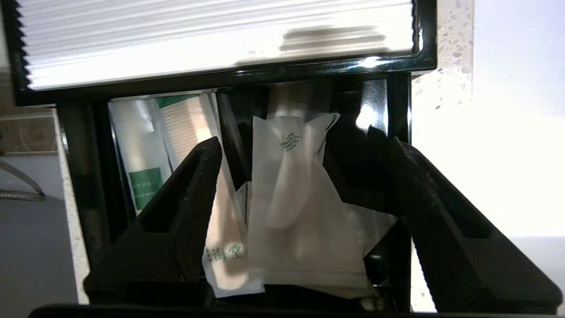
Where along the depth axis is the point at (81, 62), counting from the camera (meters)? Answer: 0.148 m
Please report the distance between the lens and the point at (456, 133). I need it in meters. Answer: 0.183 m
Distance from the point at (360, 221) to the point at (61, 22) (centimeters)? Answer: 19.3 cm
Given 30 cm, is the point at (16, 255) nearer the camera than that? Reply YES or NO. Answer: NO
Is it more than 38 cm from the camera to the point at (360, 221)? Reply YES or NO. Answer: NO
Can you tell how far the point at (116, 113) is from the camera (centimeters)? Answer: 19.6 cm
